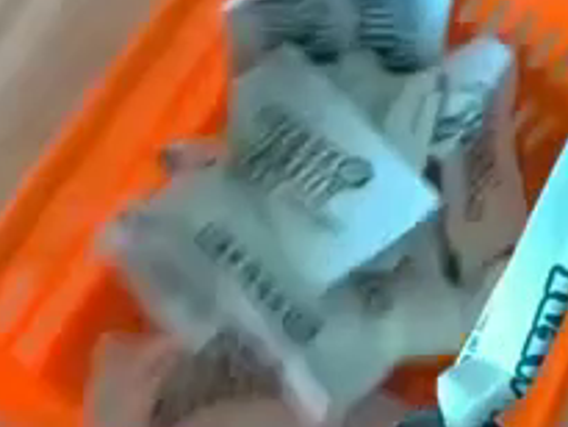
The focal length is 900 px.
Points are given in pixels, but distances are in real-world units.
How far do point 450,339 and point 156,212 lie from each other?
7.1cm

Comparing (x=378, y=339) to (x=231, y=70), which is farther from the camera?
(x=231, y=70)

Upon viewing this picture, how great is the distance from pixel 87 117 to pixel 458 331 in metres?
0.092

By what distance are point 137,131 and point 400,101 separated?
2.64 inches

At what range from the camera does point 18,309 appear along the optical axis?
187mm

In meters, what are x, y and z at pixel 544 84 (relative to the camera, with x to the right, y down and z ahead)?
(0.069, -0.034, 0.237)

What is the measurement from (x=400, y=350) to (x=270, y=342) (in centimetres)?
3.0

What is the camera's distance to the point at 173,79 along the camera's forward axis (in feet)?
0.672

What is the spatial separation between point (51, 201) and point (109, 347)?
3.5 cm

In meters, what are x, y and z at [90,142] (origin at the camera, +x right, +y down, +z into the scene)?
(-0.038, -0.013, 0.186)

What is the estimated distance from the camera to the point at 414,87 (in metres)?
0.229

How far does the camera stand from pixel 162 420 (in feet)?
0.622

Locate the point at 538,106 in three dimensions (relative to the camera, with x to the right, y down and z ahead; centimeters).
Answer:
(7.0, -2.9, 24.3)

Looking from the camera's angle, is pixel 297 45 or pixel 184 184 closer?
pixel 184 184

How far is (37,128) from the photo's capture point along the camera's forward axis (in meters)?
0.242

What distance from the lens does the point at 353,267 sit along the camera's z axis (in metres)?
0.194

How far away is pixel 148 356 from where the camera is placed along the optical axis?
196 mm

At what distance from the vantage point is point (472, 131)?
0.218 metres

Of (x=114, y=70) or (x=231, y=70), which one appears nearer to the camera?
(x=114, y=70)

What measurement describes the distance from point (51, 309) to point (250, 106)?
65 mm

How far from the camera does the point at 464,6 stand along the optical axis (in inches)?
9.04
